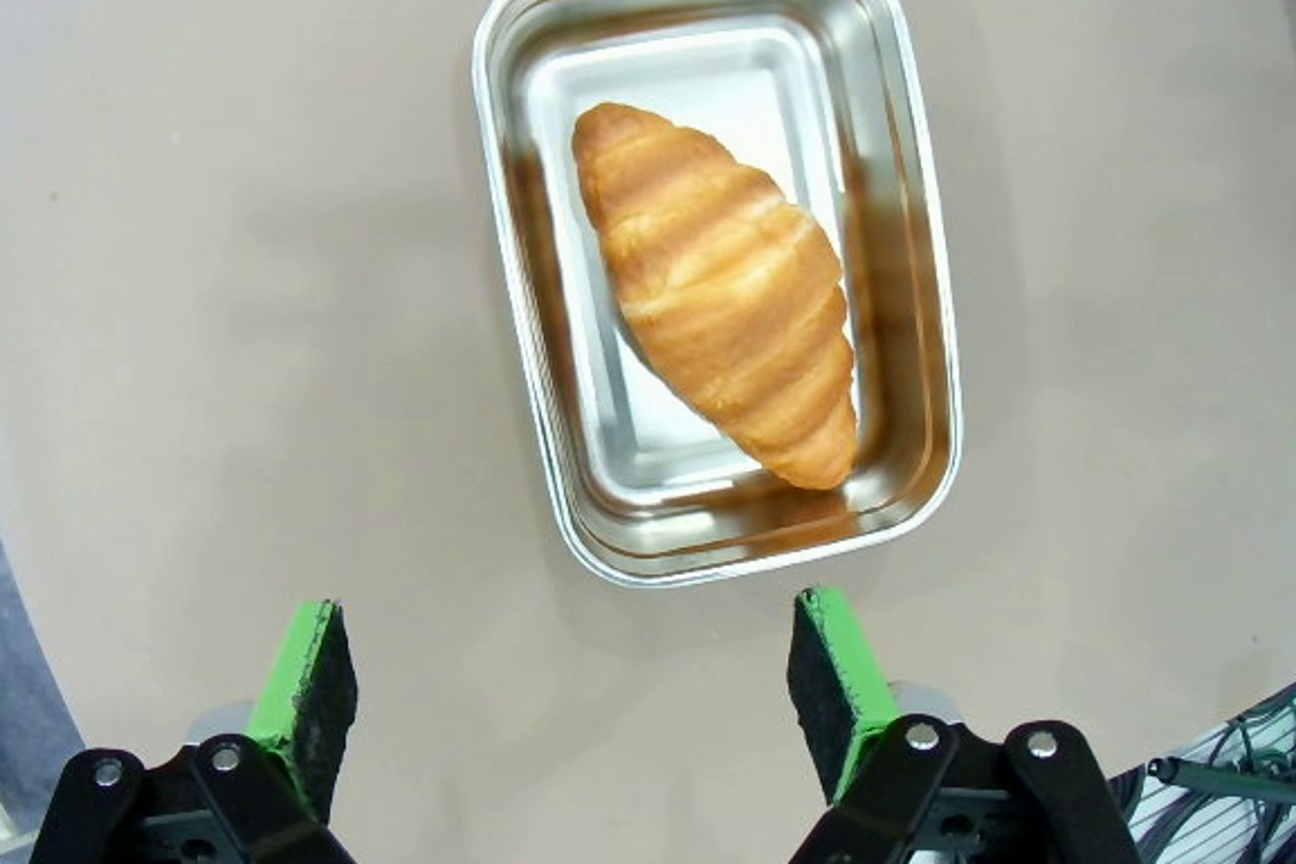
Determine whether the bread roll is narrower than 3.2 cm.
nope
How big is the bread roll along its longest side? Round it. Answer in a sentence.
That's around 13 cm.
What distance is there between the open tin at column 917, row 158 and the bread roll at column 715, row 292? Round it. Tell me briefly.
8 cm or so.
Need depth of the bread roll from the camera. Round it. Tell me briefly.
Approximately 25 cm.
